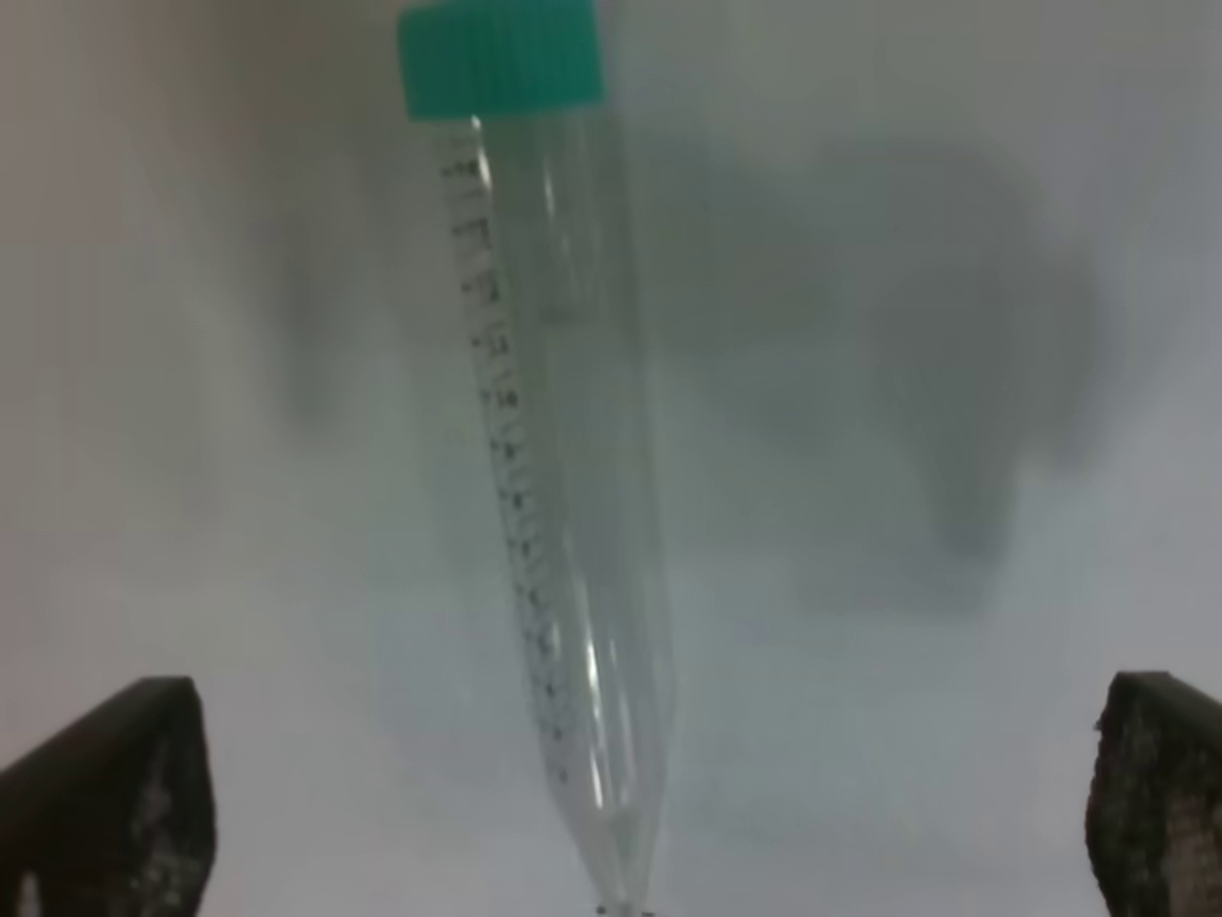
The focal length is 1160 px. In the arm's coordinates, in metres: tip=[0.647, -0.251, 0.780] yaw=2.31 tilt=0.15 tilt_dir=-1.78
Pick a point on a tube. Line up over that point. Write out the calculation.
Tube: at (566, 478)
Spot straight below the gripper: (649, 602)
Offset right in the picture ≈ -0.011 m
Offset up in the picture ≈ 0.017 m
Picture right, in the arm's axes = (cos(yaw), sin(yaw)) = (cos(2.31), sin(2.31)) = (-0.674, 0.739)
Picture up, in the arm's axes = (-sin(yaw), cos(yaw)) = (-0.739, -0.674)
Move = offset right × picture right + offset up × picture up = -0.011 × (-0.674, 0.739) + 0.017 × (-0.739, -0.674) = (-0.005, -0.020) m
Target = tip + move = (0.647, -0.251) + (-0.005, -0.020) = (0.642, -0.271) m
Length of the move = √((-0.005)² + (-0.020)²) = 0.021 m
Lined up to begin with (within 0.02 m)? 0.021 ≥ 0.02, so no
